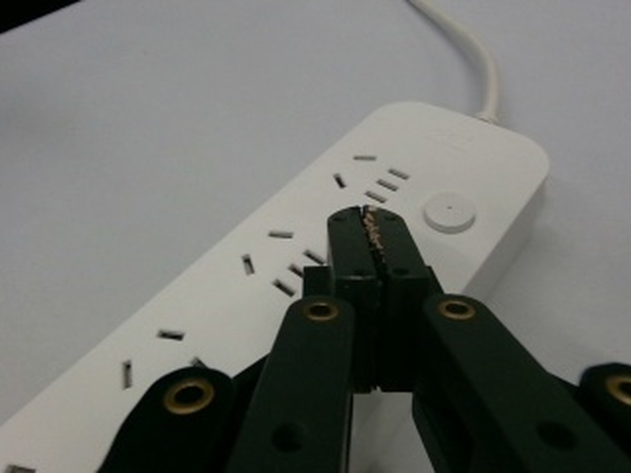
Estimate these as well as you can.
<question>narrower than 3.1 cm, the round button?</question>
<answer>Yes</answer>
